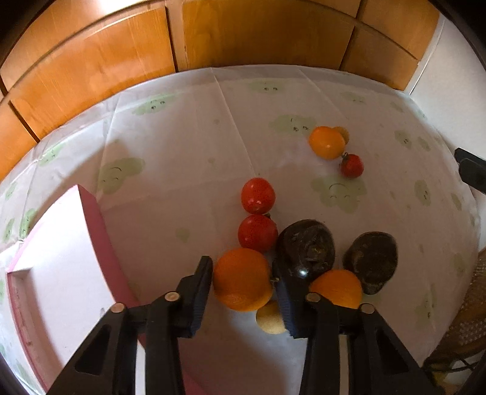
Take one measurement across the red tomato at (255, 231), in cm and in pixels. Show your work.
Physical size ~ 2.7 cm
Edges: (239, 227), (276, 238)
Size in the image = sqrt((276 - 239)**2 + (238 - 227)**2) = 39 px
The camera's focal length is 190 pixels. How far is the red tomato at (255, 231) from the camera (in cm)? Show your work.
Depth = focal length * physical size / size in the image = 190 * 2.7 / 39 = 13.2 cm
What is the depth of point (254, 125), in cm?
19.2
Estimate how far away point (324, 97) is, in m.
0.237
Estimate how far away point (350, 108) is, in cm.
23.5
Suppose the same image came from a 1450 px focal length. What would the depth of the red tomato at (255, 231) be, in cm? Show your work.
Depth = focal length * physical size / size in the image = 1450 * 2.7 / 39 = 100.4 cm
